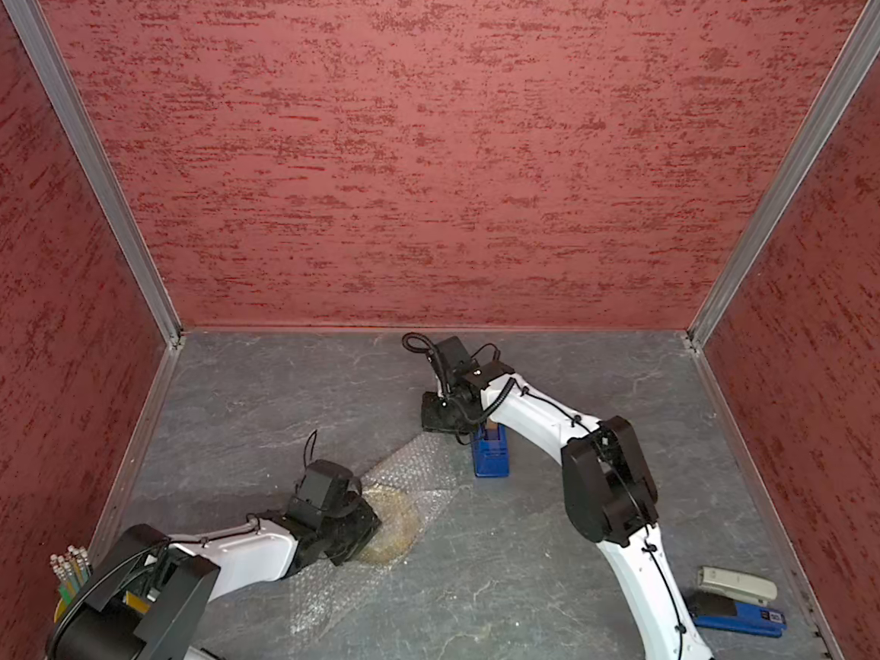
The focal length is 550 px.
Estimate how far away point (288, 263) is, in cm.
112.0
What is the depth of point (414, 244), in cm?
108.4
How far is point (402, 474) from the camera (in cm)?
97.3
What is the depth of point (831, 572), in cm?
88.4
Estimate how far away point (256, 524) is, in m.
0.646
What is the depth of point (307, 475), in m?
0.741
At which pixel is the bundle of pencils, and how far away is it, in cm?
(71, 568), 71.5 cm
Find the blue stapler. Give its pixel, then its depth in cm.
(749, 619), 81.9 cm
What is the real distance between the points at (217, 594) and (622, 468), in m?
0.480
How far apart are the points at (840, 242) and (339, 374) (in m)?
0.901
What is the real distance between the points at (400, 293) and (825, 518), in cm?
86.3
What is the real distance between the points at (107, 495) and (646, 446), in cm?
101.9
